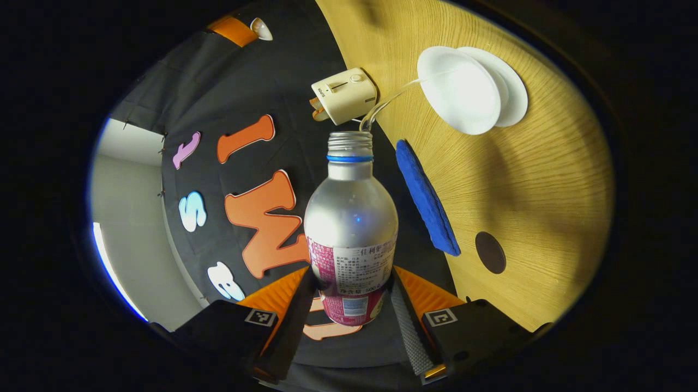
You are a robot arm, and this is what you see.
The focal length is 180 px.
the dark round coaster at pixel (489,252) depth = 9 in
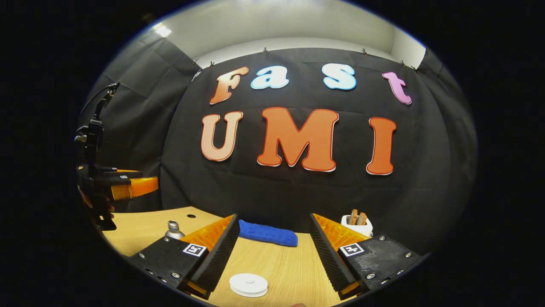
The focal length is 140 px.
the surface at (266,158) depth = 26 in
